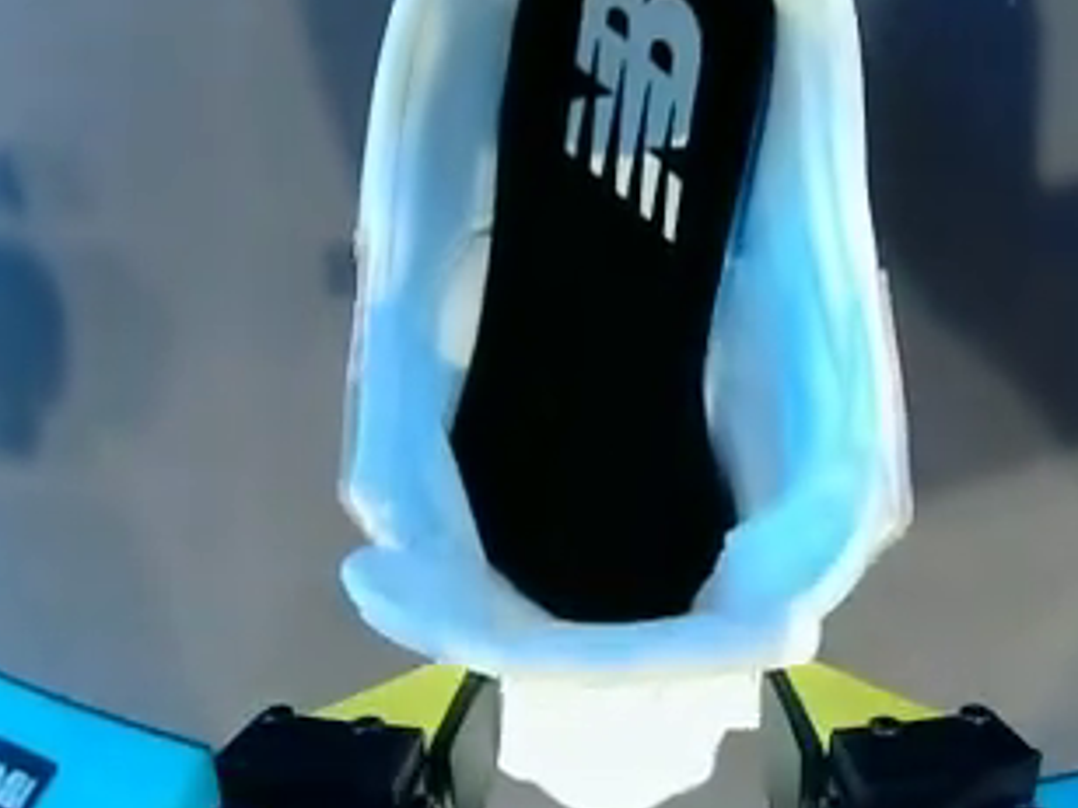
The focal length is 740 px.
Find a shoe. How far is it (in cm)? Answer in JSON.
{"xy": [533, 271], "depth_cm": 17.1}
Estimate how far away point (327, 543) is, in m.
0.247
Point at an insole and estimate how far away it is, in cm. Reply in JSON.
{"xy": [649, 15], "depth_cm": 14.7}
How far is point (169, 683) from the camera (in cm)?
28.0
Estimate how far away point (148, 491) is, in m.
0.242
